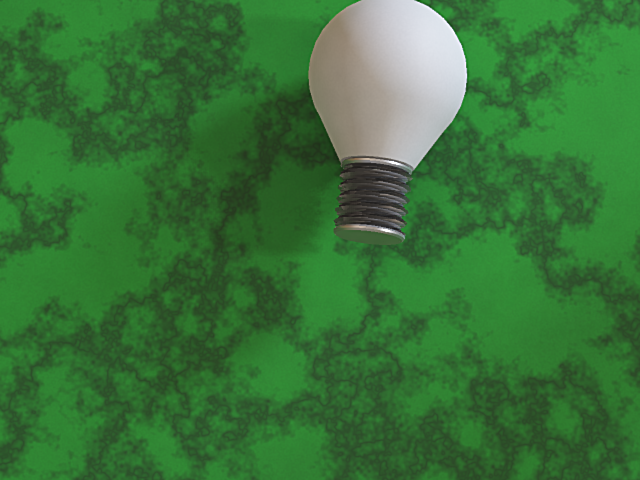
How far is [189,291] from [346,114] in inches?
3.54

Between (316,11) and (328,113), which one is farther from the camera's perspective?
(316,11)

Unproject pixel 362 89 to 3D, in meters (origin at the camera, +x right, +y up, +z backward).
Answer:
(0.014, 0.051, -0.622)

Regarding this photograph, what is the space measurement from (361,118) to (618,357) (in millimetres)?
129

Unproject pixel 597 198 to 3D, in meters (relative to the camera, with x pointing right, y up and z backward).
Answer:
(0.101, 0.015, -0.667)

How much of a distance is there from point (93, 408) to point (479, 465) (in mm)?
139

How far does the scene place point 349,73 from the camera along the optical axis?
623mm

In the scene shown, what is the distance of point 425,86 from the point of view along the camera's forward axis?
622mm

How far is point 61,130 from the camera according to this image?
67.2cm

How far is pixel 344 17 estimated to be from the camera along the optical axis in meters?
0.633

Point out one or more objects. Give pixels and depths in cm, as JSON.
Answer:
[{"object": "bulb", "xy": [384, 106], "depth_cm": 62.2}]

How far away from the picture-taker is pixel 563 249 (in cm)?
66.4

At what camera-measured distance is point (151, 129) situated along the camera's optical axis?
0.672m

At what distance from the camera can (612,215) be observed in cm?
66.6

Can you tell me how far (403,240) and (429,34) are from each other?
7.2 cm

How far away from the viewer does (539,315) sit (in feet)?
2.163
